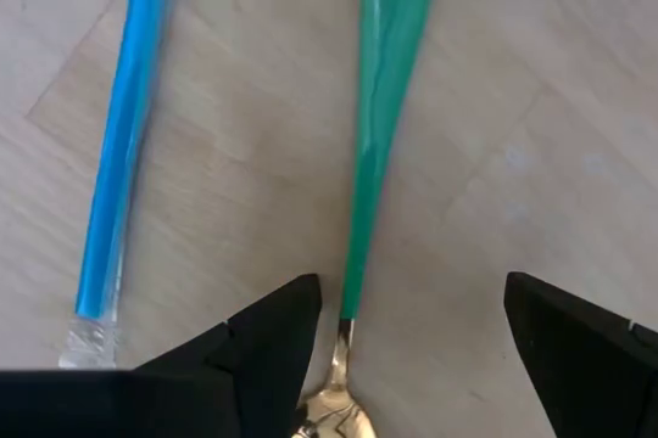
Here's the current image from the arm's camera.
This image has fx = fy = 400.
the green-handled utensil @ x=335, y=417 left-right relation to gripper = left
